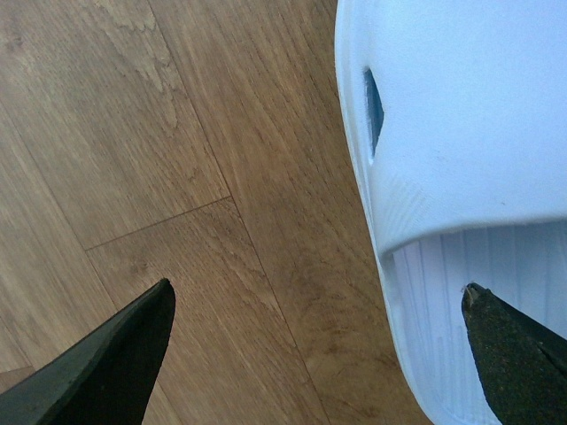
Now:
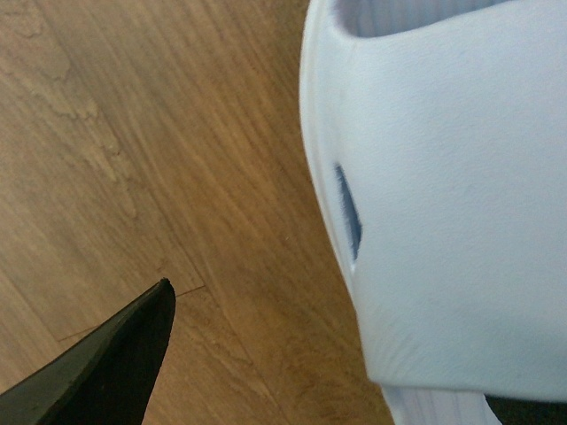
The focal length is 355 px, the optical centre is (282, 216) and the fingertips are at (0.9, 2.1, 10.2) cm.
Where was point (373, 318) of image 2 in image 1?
[387, 189]
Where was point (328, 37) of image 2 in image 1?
out of view
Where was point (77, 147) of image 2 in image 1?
[131, 58]
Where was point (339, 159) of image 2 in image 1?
[368, 62]
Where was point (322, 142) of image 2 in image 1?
[353, 52]
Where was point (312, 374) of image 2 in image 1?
[319, 286]
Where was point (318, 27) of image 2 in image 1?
out of view
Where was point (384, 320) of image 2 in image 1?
[398, 186]
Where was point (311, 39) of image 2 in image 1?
out of view
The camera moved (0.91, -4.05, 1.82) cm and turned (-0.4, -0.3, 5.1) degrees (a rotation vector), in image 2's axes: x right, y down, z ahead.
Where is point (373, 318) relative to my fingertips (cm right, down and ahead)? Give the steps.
In image 1: (387, 189)
Lens distortion: small
Corrected for the turn = (387, 189) rotated by (0.4, 0.3, -5.1) degrees = (386, 177)
Disparity in y = 177 - 318 = -141 px
Pixels from centre = 177 - 216 = -39 px
Depth = (focal length * move down - pixels from centre * move ahead) / disparity = (355 * (-4.05) - (-39) * 1.82) / (-141) = (-1437.75 - (-70.98)) / (-141) = -1366.77 / (-141) = 9.7 cm
Right of the camera = (x - centre x) * depth / focal length = (373 - 282) * 9.7 / 355 = 2.5 cm
Down from the camera = (y - centre y) * depth / focal length = (318 - 216) * 9.7 / 355 = 2.8 cm
Offset = (right, down, depth) - fingertips = (2.5, 2.8, 9.7) - (0.9, 2.1, 10.2) = (1.6, 0.7, -0.5) cm
Between the fingers? yes
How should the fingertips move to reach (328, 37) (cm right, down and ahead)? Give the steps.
In image 1: out of view, so can't triangulate
Depth ≈ 9.0 cm
Right of the camera = (x - centre x) * depth / focal length = (328 - 282) * 9.0 / 355 = 1.2 cm
Down from the camera = (y - centre y) * depth / focal length = (37 - 216) * 9.0 / 355 = -4.5 cm
Offset = (right, down, depth) - fingertips = (1.2, -4.5, 9.0) - (0.9, 2.1, 10.2) = (0.3, -6.6, -1.2) cm
Between the fingers? no
